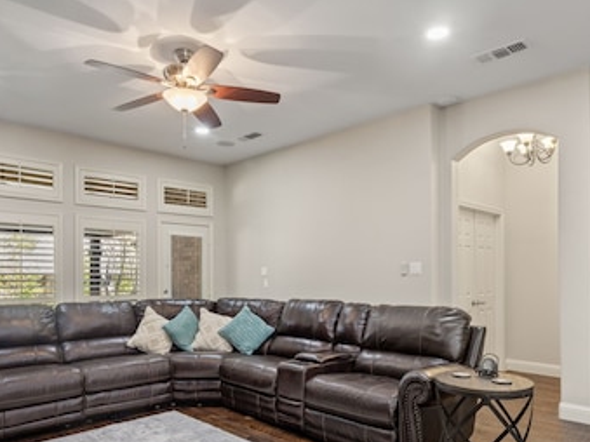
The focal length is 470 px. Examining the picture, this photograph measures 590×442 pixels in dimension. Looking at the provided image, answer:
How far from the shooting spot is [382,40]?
359 centimetres

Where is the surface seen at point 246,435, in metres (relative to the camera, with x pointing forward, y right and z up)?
(3.54, -0.39, -1.72)

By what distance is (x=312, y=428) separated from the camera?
3.46m

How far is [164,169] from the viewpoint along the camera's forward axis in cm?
656

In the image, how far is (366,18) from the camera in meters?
3.29

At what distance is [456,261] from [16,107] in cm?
469

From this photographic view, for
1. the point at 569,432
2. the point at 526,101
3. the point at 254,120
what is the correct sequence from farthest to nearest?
the point at 254,120
the point at 526,101
the point at 569,432

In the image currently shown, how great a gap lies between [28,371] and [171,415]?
1251 mm

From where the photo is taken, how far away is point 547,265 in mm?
5905

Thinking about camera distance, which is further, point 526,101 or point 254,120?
point 254,120

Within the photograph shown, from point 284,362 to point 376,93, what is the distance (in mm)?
2628

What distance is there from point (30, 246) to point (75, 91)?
6.30 feet

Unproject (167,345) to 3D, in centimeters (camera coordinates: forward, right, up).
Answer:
(490, -137, -135)

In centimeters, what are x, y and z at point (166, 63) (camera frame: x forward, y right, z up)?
(383, -101, 119)

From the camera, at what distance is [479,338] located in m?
3.55

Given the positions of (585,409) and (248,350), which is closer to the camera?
(585,409)

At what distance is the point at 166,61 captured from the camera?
380 centimetres

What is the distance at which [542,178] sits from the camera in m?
6.08

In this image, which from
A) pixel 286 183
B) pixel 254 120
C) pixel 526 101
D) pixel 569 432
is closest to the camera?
pixel 569 432

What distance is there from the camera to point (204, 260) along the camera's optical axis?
6861mm

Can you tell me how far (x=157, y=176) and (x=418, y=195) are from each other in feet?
11.5

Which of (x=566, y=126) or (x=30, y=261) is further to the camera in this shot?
(x=30, y=261)

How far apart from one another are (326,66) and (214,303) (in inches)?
122
